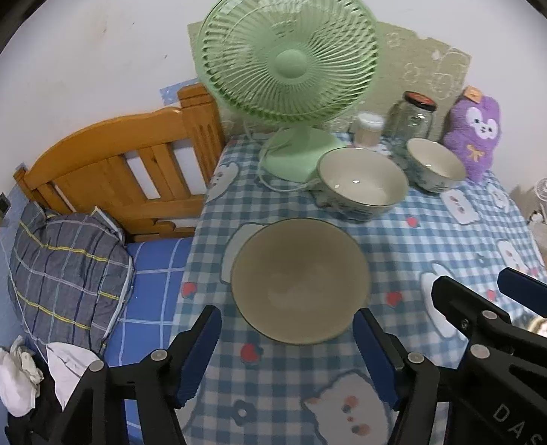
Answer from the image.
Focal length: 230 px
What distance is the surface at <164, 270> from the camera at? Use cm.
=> Approximately 63.6 cm
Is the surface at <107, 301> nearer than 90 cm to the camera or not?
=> Yes
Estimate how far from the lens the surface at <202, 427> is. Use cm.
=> Approximately 16.4 cm
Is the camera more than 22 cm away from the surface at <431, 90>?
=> Yes
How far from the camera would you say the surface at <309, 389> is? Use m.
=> Approximately 0.191 m
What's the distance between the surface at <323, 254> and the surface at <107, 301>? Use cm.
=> Approximately 65.7 cm
